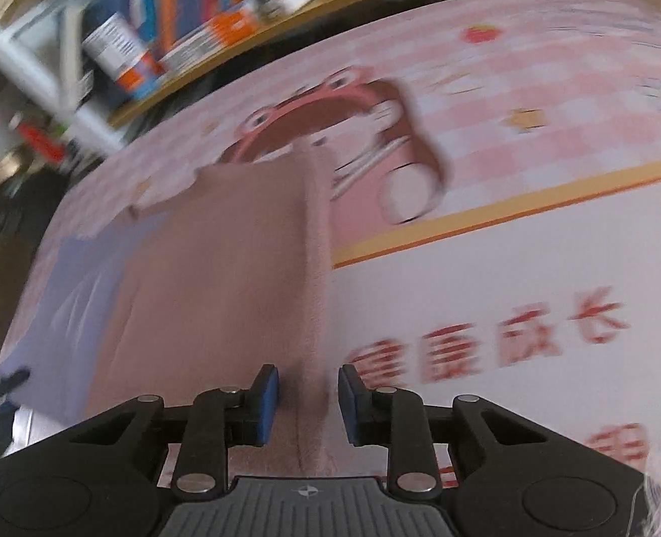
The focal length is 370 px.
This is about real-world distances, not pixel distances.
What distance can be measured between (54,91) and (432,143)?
56.0cm

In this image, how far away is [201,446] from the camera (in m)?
0.064

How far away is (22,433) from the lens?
292 millimetres

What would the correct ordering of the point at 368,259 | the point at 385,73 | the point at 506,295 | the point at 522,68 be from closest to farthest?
the point at 506,295
the point at 368,259
the point at 522,68
the point at 385,73

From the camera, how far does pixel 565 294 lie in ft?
0.491

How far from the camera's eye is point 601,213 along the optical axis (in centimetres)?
15.8

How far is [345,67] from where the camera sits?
1.095 ft

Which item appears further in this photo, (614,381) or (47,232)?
(47,232)

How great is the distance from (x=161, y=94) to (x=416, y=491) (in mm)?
585

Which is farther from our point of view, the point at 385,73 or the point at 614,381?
the point at 385,73

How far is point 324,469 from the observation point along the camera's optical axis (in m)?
0.138

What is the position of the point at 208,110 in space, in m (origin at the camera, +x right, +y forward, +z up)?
(-0.150, 0.427, 0.200)

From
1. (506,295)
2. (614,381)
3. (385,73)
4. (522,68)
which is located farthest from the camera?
(385,73)

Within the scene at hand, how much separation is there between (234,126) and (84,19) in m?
0.323

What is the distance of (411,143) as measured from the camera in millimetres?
240

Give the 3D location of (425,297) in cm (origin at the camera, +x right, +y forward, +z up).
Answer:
(4.7, 18.2, -1.4)

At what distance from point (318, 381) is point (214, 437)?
9.3 cm

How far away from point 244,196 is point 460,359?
17.2 cm

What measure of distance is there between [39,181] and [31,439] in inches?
21.26

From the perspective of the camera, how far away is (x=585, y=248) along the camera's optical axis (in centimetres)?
15.4

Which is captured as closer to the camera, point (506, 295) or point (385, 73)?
point (506, 295)

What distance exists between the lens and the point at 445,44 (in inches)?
11.28

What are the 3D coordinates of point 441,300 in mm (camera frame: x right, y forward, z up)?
(54, 178, -15)
